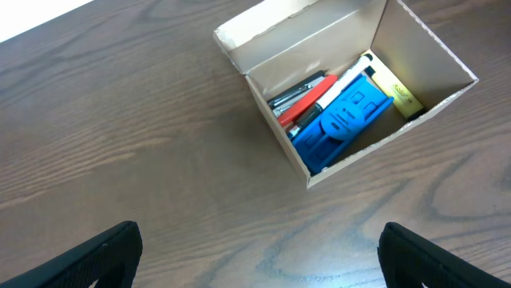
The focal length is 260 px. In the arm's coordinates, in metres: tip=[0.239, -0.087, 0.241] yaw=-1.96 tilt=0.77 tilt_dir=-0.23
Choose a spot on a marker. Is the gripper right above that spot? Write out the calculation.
Marker: at (362, 63)
Going straight down, the gripper lands at: (287, 229)
Offset right in the picture ≈ 0.110 m
Offset up in the picture ≈ 0.216 m
Picture right, in the arm's axes = (cos(yaw), sin(yaw)) = (cos(-1.96), sin(-1.96)) = (-0.379, -0.925)
Picture up, in the arm's axes = (-sin(yaw), cos(yaw)) = (0.925, -0.379)
Move = offset right × picture right + offset up × picture up = 0.110 × (-0.379, -0.925) + 0.216 × (0.925, -0.379) = (0.158, -0.184) m
Goal = tip + move = (0.239, -0.087) + (0.158, -0.184) = (0.397, -0.271) m
Distance to move = √(0.158² + (-0.184)²) = 0.243 m
Lined up (within 0.02 m)? 0.243 ≥ 0.02, so no
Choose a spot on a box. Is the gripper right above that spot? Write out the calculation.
Box: at (291, 38)
Going straight down, the gripper lands at: (287, 229)
Offset right in the picture ≈ 0.016 m
Offset up in the picture ≈ 0.206 m
Picture right, in the arm's axes = (cos(yaw), sin(yaw)) = (cos(-1.96), sin(-1.96)) = (-0.379, -0.925)
Picture up, in the arm's axes = (-sin(yaw), cos(yaw)) = (0.925, -0.379)
Move = offset right × picture right + offset up × picture up = 0.016 × (-0.379, -0.925) + 0.206 × (0.925, -0.379) = (0.184, -0.093) m
Goal = tip + move = (0.239, -0.087) + (0.184, -0.093) = (0.423, -0.180) m
Distance to move = √(0.184² + (-0.093)²) = 0.206 m
Lined up (within 0.02 m)? 0.206 ≥ 0.02, so no
